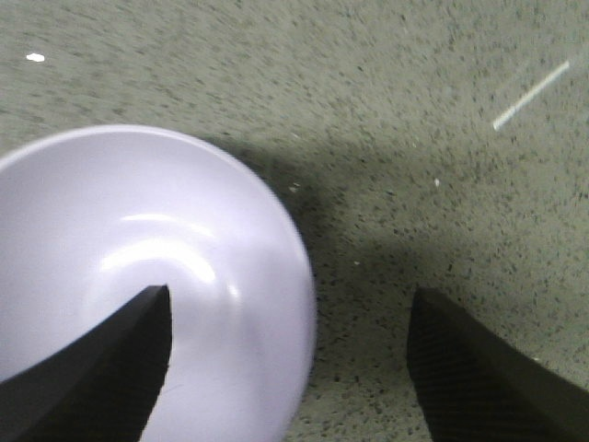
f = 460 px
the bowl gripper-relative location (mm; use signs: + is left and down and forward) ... +73, -1, +76
